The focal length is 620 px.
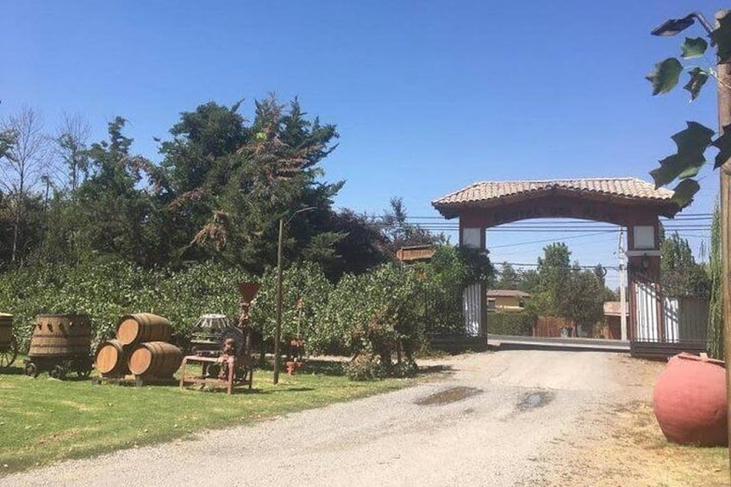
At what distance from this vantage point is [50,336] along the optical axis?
49.0 feet

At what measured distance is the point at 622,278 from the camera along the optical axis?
47750 mm

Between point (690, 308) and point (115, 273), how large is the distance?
61.9 feet

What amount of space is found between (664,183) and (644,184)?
2369 centimetres

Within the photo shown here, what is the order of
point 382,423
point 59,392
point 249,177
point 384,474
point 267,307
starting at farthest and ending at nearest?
1. point 249,177
2. point 267,307
3. point 59,392
4. point 382,423
5. point 384,474

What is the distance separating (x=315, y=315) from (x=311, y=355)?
1206 millimetres

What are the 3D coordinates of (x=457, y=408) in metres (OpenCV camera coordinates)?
(1.71, 3.07, 11.49)

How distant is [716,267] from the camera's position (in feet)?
32.6

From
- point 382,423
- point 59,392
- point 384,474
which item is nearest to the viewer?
point 384,474

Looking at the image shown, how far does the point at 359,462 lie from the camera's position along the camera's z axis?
7250 mm

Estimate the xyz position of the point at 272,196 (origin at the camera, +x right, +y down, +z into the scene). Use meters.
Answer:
(-3.58, -1.83, 23.81)

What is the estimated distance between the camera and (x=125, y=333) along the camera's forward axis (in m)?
14.6

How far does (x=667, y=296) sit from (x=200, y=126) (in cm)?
2080

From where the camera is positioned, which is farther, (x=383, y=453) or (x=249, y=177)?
(x=249, y=177)

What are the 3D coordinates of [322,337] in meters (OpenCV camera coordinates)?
(-1.18, 2.59, 16.98)

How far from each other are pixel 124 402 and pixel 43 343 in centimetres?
488

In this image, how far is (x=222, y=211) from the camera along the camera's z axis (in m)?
23.9

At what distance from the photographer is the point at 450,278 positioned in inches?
892

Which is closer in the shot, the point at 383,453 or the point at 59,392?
the point at 383,453

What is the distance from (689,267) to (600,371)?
23.5 feet

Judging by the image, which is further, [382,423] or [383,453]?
[382,423]

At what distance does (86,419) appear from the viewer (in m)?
9.61

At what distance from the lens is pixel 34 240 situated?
32.2m
